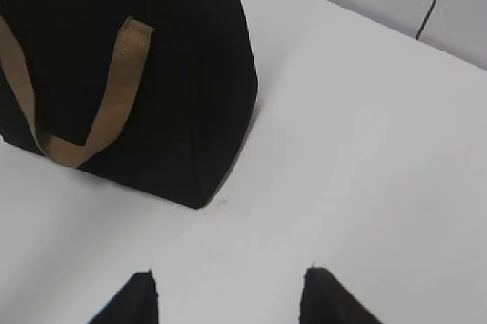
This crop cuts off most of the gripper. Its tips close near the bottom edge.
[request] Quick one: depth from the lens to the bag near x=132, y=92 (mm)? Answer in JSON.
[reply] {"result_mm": 389}
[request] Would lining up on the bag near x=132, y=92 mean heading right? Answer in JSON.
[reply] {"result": false}
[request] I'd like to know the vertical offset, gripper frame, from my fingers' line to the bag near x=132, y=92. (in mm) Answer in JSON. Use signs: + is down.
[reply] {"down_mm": -2}
